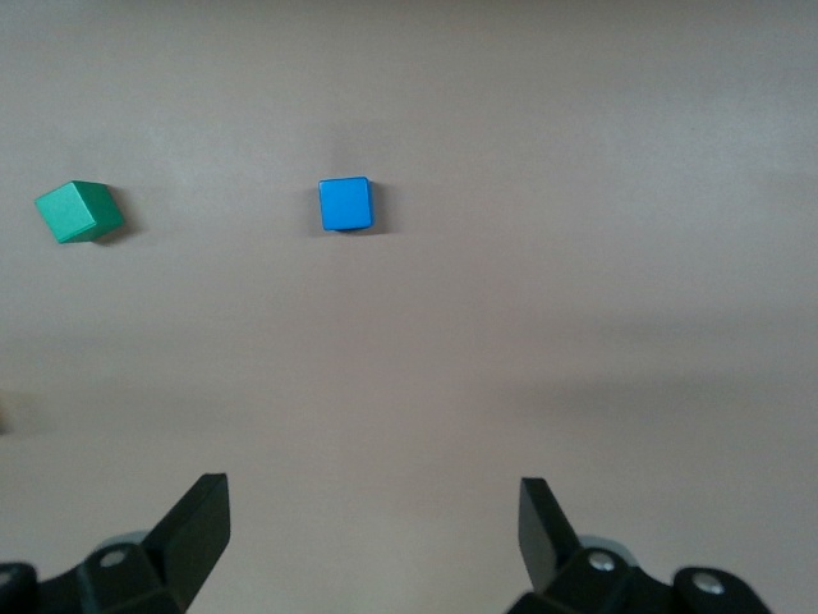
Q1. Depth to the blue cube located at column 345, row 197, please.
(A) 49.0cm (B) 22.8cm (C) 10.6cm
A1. A

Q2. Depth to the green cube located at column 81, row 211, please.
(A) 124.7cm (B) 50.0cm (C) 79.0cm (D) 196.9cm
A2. B

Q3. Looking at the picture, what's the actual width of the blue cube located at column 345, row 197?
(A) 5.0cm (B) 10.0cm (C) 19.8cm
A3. A

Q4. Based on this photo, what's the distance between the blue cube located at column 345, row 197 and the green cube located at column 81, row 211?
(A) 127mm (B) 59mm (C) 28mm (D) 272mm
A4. D

